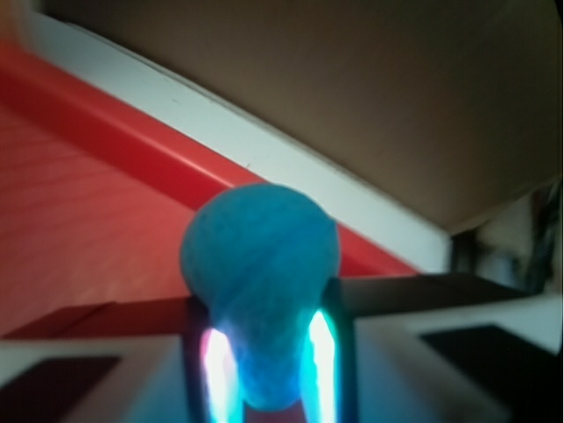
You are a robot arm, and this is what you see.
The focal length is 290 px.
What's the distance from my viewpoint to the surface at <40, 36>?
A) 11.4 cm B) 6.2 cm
A
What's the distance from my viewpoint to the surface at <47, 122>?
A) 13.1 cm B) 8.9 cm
B
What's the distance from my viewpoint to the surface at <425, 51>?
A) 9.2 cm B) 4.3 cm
A
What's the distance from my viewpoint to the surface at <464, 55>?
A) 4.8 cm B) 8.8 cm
B
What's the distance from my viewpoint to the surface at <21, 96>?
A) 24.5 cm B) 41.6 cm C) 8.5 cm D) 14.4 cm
C
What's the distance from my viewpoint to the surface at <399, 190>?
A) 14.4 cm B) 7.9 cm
A
